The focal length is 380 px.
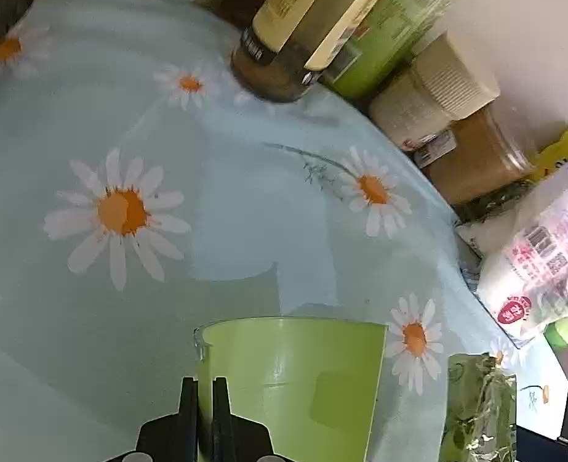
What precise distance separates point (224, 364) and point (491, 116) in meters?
0.23

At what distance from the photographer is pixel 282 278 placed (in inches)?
7.47

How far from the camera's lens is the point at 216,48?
226mm

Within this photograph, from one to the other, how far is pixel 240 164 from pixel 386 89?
0.13m

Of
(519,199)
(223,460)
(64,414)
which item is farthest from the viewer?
(519,199)

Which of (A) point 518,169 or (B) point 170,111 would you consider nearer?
(B) point 170,111

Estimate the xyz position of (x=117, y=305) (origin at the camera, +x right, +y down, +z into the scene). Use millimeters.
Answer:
(-70, 30, 146)

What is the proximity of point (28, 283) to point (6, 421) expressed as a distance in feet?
0.20

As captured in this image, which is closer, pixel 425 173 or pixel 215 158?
pixel 215 158

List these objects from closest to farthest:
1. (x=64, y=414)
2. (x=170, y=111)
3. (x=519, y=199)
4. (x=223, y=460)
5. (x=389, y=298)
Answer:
(x=223, y=460) < (x=64, y=414) < (x=170, y=111) < (x=389, y=298) < (x=519, y=199)

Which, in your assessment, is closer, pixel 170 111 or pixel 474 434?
pixel 474 434

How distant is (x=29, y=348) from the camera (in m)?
0.12

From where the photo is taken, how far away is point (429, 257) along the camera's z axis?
0.25m

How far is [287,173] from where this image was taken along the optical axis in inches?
8.42

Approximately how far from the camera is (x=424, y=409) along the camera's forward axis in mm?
211

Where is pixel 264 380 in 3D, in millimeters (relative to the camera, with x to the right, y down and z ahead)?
(-6, 54, 131)

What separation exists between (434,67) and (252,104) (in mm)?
117

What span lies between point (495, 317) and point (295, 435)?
8.63 inches

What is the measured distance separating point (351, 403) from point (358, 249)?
0.341 ft

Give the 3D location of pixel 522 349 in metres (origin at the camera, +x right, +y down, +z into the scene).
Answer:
(0.231, 0.096, 0.296)

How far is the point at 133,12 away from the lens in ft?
0.69

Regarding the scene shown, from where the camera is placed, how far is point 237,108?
8.45 inches

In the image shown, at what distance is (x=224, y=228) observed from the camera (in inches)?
7.21
